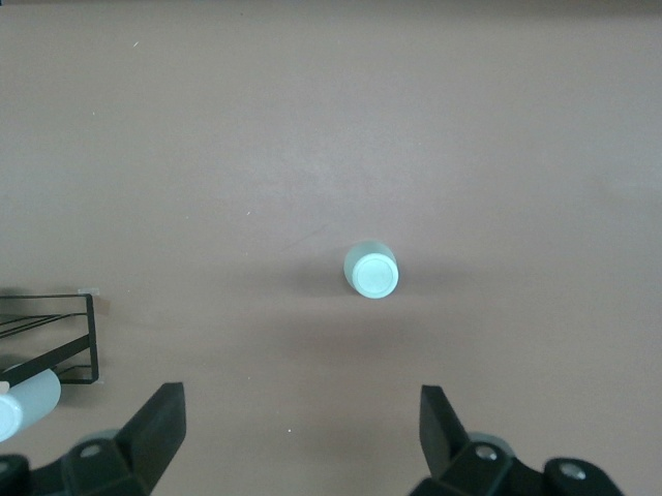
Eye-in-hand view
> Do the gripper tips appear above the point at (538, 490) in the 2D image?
yes
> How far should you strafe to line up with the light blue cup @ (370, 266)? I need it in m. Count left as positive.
-0.059
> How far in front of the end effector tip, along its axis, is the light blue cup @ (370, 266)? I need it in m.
0.325
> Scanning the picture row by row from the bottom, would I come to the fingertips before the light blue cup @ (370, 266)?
yes
